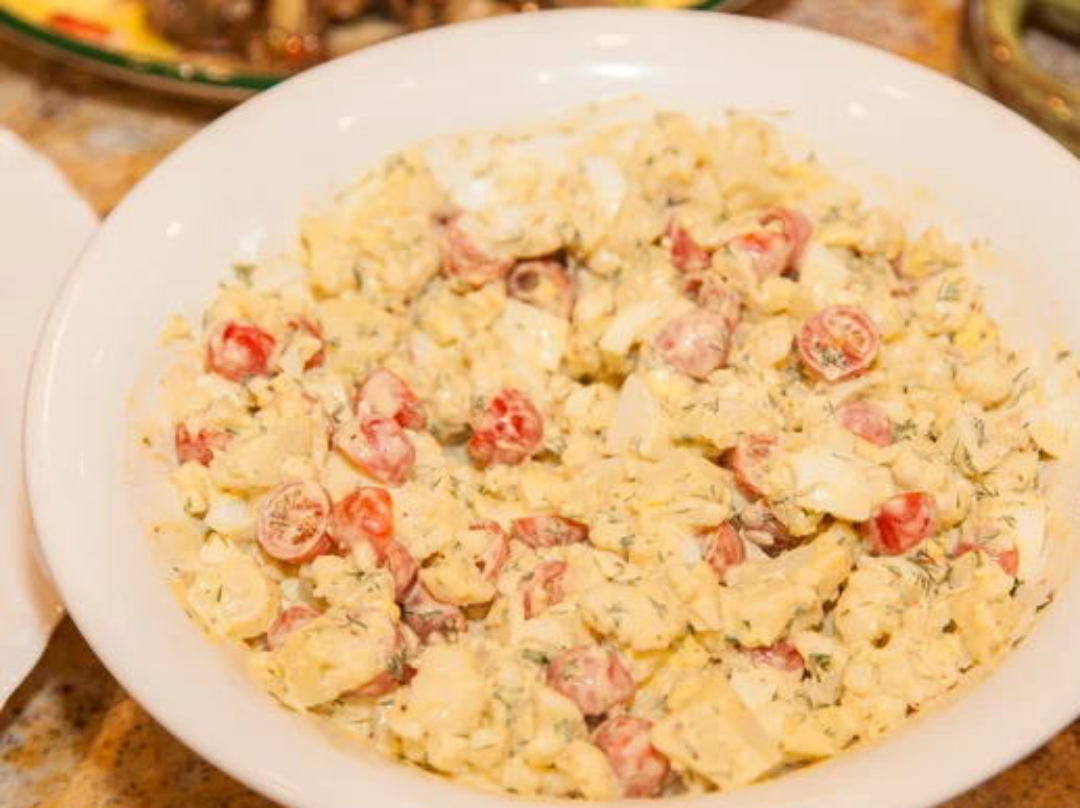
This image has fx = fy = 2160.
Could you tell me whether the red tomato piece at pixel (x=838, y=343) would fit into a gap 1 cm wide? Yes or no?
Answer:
no
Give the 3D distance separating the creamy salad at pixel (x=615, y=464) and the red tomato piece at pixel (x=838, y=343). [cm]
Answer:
6.9 cm
